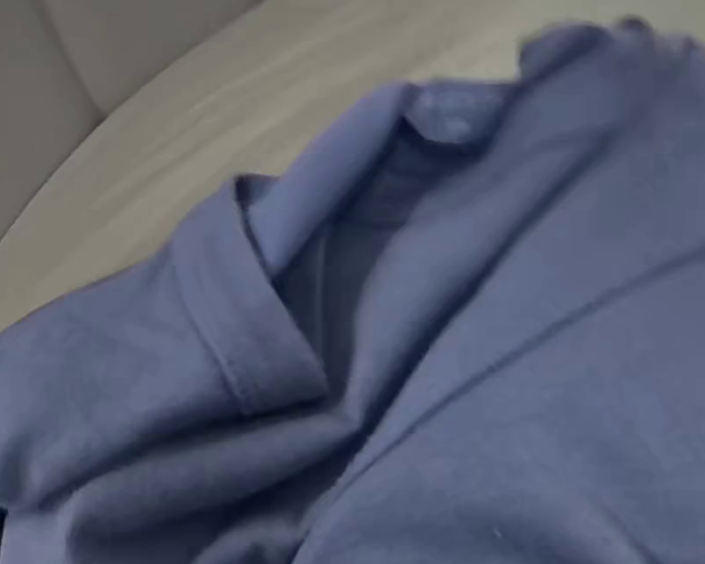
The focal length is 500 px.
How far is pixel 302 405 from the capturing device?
104 mm

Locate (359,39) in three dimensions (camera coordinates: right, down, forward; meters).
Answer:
(-0.005, -0.115, 0.228)

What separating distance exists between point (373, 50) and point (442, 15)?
4.4 centimetres

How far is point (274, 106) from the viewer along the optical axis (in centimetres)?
20.6

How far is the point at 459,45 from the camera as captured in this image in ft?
0.647

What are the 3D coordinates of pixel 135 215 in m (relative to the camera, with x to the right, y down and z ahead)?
(-0.093, -0.030, 0.204)

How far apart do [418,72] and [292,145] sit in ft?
0.184

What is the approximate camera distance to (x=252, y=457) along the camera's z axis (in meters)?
0.097

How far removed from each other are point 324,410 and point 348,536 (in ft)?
0.092

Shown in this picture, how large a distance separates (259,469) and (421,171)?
86mm

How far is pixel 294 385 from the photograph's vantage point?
102 mm

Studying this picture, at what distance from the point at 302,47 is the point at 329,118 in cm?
8.3

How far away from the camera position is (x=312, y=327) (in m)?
0.115

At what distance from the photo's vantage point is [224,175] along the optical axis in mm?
189

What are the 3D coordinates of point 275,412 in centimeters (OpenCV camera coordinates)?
(-1.7, 2.7, 10.5)

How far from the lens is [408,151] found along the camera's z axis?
13.9 cm

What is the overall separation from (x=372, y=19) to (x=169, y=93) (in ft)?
0.374

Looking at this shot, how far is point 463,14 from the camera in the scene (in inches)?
8.73
